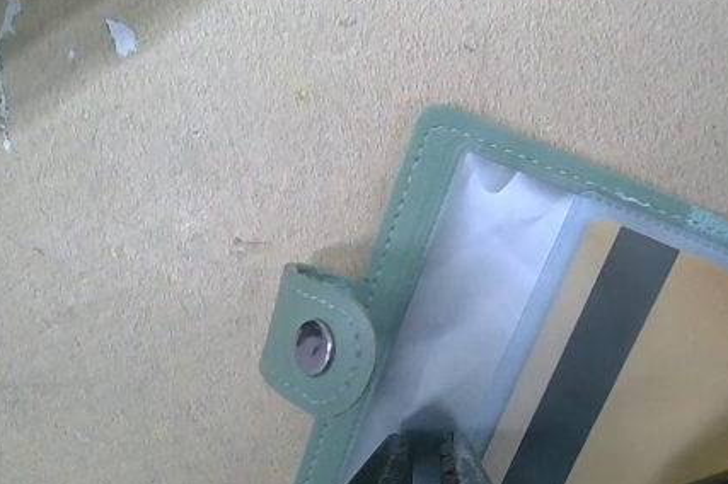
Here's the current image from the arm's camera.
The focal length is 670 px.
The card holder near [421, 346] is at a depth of 5.8 in.
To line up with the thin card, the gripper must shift right.
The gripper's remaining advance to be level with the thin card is 0.5 in.
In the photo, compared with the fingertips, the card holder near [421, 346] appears higher.
